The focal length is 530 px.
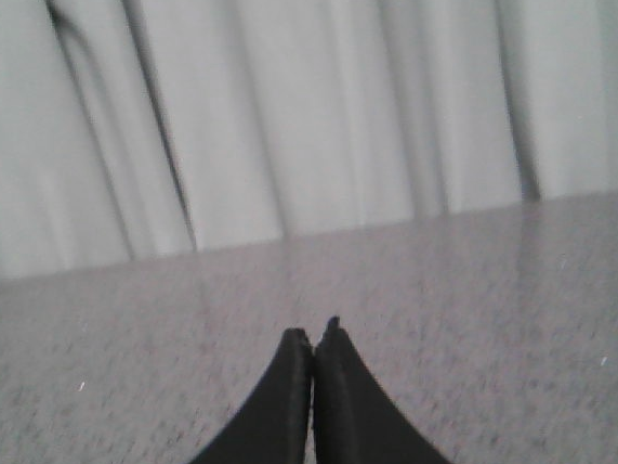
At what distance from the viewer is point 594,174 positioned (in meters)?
0.625

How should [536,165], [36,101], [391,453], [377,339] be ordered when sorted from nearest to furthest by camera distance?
[391,453]
[377,339]
[36,101]
[536,165]

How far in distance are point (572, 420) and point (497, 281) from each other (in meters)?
0.175

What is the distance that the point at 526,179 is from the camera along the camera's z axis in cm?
64.5

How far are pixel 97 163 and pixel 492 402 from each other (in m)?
0.463

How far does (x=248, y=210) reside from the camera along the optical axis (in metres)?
0.601

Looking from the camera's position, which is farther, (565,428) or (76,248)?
(76,248)

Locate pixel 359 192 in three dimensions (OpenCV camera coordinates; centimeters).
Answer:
(5.8, -4.5, 60.7)

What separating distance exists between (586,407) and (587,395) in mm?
11

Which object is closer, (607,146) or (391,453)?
(391,453)

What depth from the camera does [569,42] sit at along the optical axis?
0.584 metres

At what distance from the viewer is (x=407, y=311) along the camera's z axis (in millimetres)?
402

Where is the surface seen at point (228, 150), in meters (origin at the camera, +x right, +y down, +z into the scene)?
(-0.087, -0.089, 0.576)

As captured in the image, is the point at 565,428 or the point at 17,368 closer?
the point at 565,428

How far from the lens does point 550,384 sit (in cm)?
29.5

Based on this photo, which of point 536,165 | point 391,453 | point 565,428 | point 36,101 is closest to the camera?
point 391,453

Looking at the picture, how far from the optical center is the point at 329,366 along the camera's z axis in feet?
0.313

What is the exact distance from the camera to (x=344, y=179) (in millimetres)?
612

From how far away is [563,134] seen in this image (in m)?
0.617

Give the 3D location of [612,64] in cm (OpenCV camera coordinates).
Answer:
(33.4, -18.5, 58.5)

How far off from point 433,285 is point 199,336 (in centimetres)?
19.1

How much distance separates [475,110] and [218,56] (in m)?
0.286

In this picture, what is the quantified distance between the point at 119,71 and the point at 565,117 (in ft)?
1.616
